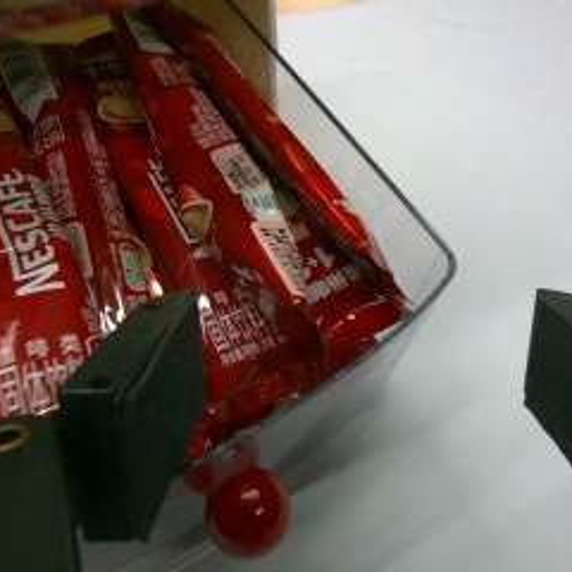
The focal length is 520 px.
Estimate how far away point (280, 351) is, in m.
0.12
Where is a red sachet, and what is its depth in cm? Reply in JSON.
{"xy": [36, 65], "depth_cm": 14.9}
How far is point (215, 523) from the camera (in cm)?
10.6
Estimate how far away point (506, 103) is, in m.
0.28
